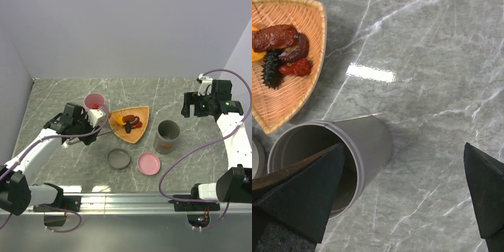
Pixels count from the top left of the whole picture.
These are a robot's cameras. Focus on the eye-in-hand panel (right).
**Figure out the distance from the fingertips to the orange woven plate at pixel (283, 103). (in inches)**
About 12.0 in from the orange woven plate at pixel (283, 103).

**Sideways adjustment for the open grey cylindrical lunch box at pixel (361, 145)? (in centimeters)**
Maybe 4.7 cm to the left.

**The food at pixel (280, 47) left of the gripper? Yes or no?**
Yes

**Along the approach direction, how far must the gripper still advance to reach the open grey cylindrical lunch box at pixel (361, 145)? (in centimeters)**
4.4 cm or so.

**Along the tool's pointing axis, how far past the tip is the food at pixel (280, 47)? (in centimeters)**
The food at pixel (280, 47): 23.3 cm.

